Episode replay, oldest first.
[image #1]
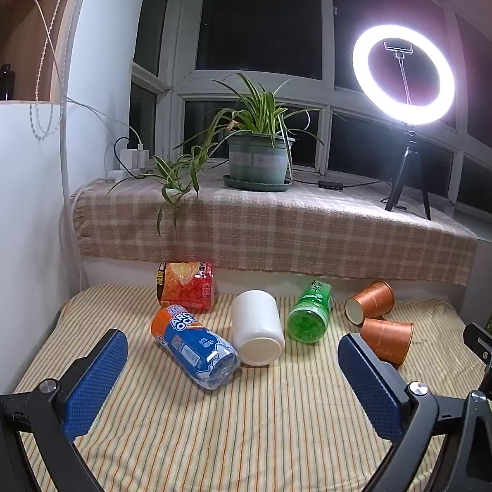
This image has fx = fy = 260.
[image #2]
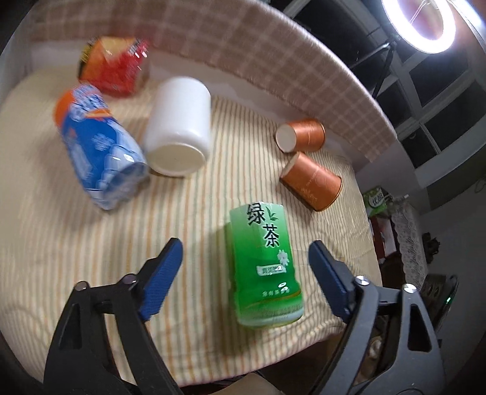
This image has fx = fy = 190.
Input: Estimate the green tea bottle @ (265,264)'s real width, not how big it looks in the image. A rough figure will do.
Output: About 2 in, judging by the image.
